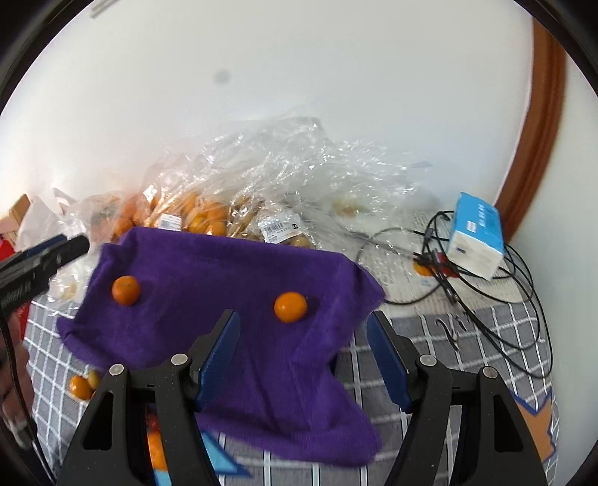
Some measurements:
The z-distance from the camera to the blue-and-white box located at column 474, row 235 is 25.5 centimetres.
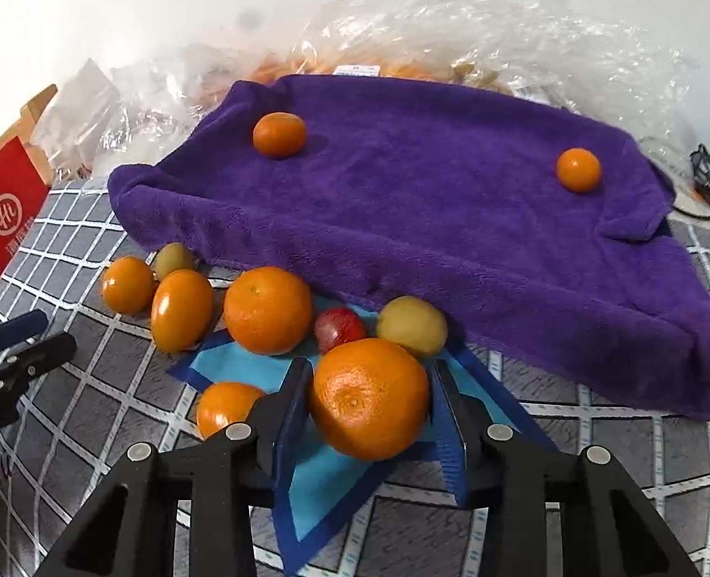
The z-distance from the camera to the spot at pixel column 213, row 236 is 16.7 centimetres.
